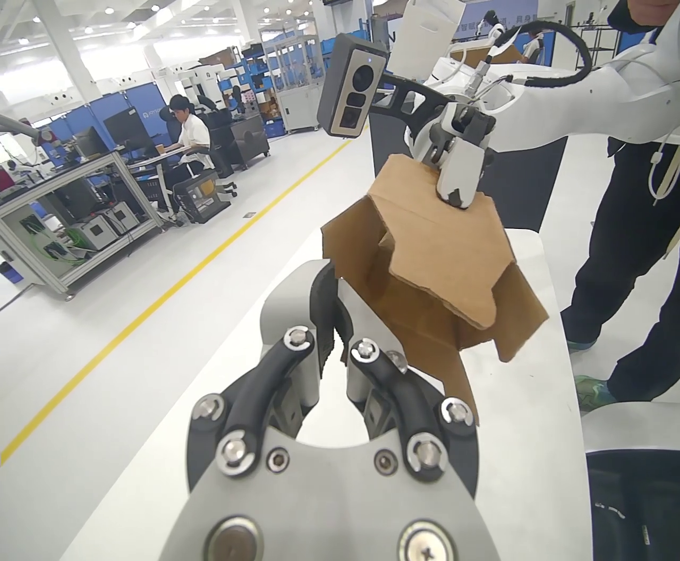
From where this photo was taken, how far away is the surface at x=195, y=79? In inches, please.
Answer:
Roughly 139.5 in.
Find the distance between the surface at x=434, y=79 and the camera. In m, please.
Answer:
It's 0.280 m away.
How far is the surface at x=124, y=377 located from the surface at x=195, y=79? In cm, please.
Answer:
Looks like 422.9 cm.
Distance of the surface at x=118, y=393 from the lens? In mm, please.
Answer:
Approximately 1314 mm.
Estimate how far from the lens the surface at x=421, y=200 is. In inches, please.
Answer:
That's 5.7 in.
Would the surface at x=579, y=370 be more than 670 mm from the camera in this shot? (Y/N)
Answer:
Y
